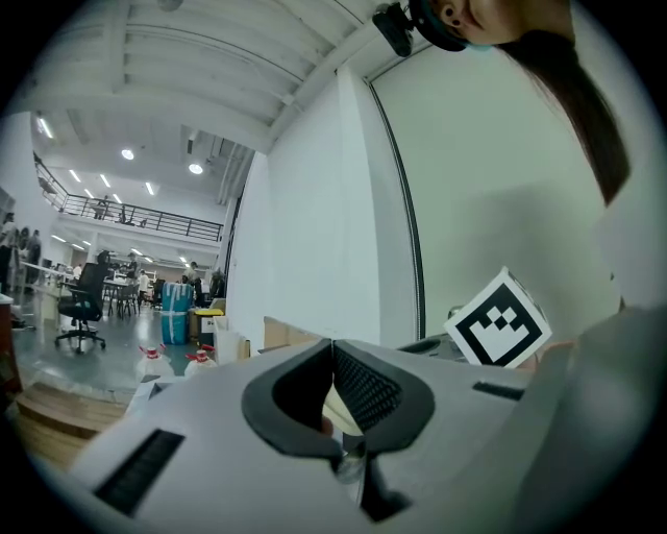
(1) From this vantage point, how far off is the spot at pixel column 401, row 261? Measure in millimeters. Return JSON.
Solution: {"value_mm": 433}
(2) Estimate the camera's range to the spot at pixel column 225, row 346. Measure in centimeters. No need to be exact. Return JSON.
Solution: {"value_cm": 108}
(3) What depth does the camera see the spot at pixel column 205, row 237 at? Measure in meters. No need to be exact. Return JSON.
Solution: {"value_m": 5.21}
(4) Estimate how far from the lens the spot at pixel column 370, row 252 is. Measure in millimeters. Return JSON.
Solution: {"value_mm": 353}
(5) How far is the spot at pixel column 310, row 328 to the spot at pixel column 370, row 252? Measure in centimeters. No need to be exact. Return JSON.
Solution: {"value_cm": 33}
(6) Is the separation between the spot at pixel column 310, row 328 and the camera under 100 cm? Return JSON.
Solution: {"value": true}
